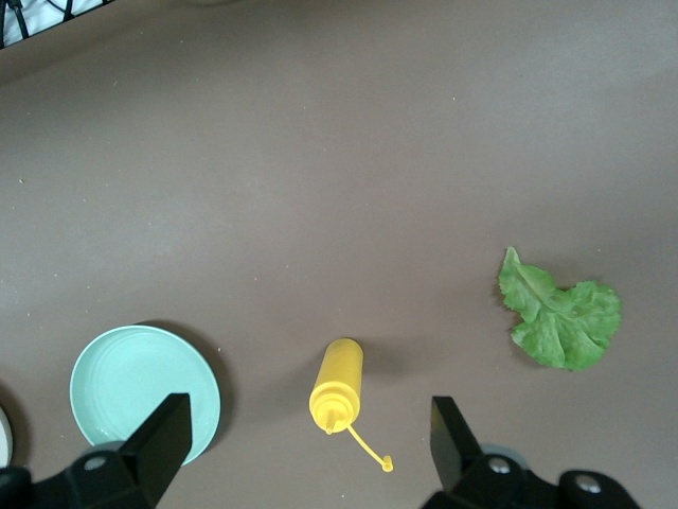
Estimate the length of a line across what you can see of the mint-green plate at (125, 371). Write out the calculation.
True span ≈ 19.6 cm
Opposite edges: (72, 375), (219, 406)
Span in the image = sqrt((219 - 72)^2 + (406 - 375)^2) = 150 px
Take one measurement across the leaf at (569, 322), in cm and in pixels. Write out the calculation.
True span ≈ 13.8 cm
Opposite edges: (504, 296), (609, 339)
Span in the image = sqrt((609 - 504)^2 + (339 - 296)^2) = 113 px
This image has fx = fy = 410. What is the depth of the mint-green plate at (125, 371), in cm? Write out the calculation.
Distance = focal length * true span / span in the image = 410 * 19.6 / 150 = 53.6 cm
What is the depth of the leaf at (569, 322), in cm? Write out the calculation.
Distance = focal length * true span / span in the image = 410 * 13.8 / 113 = 50.1 cm
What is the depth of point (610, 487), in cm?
9.3
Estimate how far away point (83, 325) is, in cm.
53.9
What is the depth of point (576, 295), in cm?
46.6
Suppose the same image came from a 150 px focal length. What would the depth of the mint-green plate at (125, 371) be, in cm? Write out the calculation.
Distance = focal length * true span / span in the image = 150 * 19.6 / 150 = 19.6 cm
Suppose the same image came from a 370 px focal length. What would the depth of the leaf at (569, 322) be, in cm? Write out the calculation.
Distance = focal length * true span / span in the image = 370 * 13.8 / 113 = 45.2 cm
